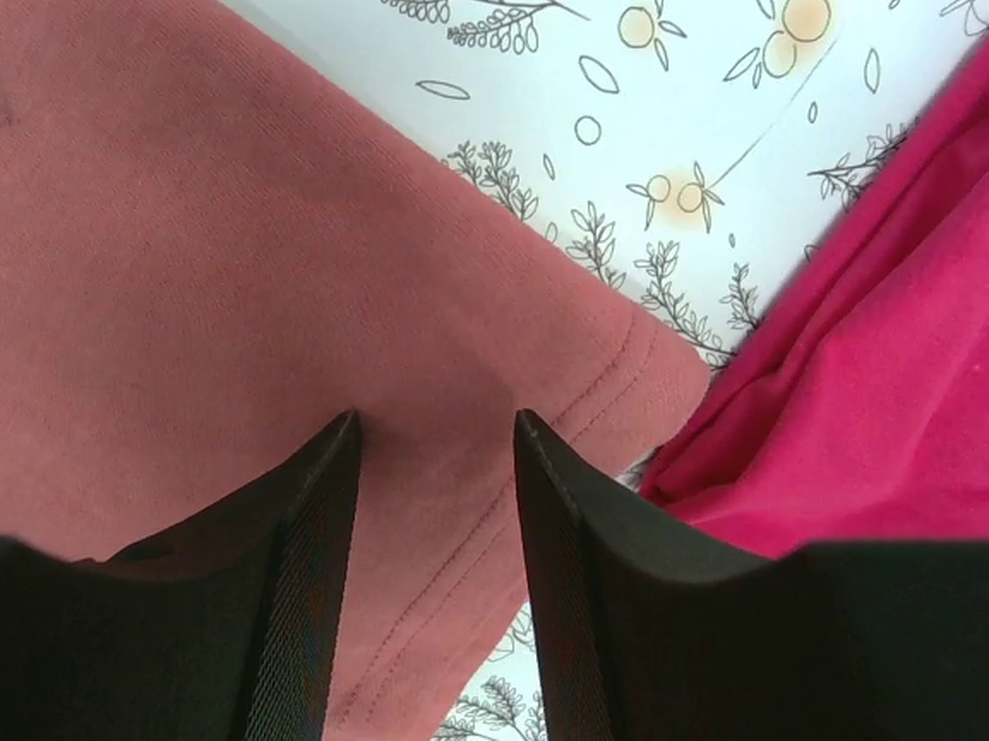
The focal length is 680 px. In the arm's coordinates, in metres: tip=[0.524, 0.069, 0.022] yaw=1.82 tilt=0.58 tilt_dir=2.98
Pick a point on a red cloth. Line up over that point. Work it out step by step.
Red cloth: pixel (842, 427)
Where the gripper would land: (433, 420)
Gap right in the image ≈ 0.097 m
Gap up in the image ≈ -0.007 m
Image right, in the arm's axes = (cos(yaw), sin(yaw)) = (cos(1.82), sin(1.82)) = (-0.247, 0.969)
Image up, in the arm's axes = (-sin(yaw), cos(yaw)) = (-0.969, -0.247)
Move = gap right × image right + gap up × image up = 0.097 × (-0.247, 0.969) + (-0.007) × (-0.969, -0.247) = (-0.017, 0.096) m
New position = tip + move = (0.524, 0.069) + (-0.017, 0.096) = (0.507, 0.165) m
Distance to move = √((-0.017)² + 0.096²) = 0.097 m
Lined up already (within 0.02 m)? 0.097 ≥ 0.02, so no
